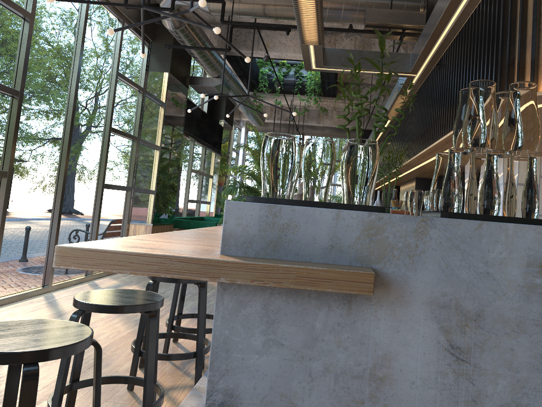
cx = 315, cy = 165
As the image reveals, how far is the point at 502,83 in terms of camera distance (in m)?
3.35

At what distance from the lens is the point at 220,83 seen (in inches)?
343

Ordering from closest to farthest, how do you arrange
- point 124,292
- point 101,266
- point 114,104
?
1. point 101,266
2. point 124,292
3. point 114,104

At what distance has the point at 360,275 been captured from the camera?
117cm

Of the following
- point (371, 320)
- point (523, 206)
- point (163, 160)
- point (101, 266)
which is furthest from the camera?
point (163, 160)

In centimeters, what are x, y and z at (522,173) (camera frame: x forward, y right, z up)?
(146, 64, -2)

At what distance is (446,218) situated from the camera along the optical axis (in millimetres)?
1311

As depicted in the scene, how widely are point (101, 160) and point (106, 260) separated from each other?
5973 millimetres

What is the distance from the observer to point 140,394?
287 cm

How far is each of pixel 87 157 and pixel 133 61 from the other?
1936 millimetres

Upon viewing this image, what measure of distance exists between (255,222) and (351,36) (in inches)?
301

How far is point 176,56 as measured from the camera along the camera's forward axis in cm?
805

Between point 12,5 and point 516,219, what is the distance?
16.6 feet

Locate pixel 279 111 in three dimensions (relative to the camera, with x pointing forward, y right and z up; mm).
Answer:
(15181, -1169, 1769)

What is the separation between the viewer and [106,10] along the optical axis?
6.43 meters

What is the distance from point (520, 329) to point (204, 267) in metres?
0.86

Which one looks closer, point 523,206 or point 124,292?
point 523,206

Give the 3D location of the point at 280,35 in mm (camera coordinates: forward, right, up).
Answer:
(8546, -651, 2363)

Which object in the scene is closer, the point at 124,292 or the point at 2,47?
the point at 124,292

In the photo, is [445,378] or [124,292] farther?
[124,292]

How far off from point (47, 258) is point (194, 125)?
521 centimetres

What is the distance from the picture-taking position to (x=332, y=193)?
15.7m

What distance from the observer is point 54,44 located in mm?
5341
